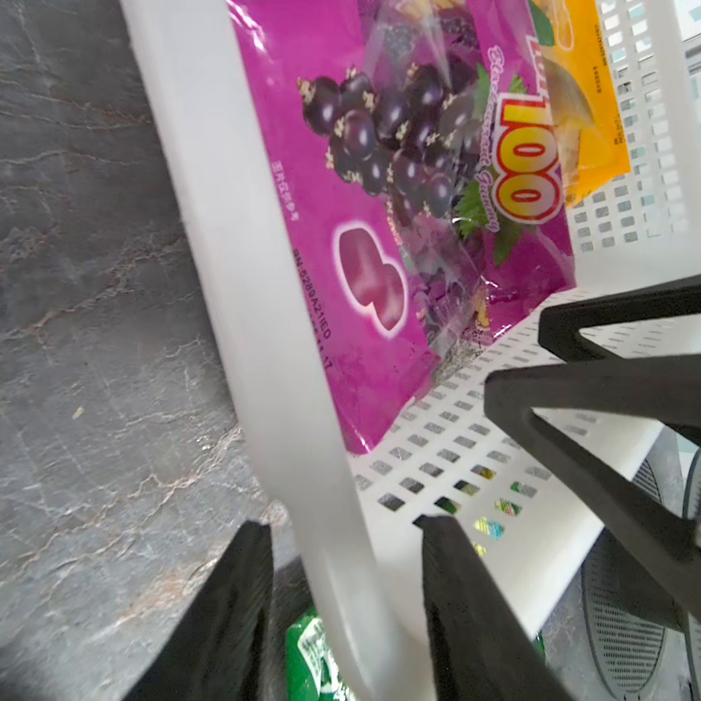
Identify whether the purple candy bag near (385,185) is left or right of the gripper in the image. right
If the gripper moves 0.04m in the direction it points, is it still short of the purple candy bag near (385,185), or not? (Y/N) Y
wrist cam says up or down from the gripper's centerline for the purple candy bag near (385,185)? up
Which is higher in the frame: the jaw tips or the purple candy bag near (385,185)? the purple candy bag near (385,185)
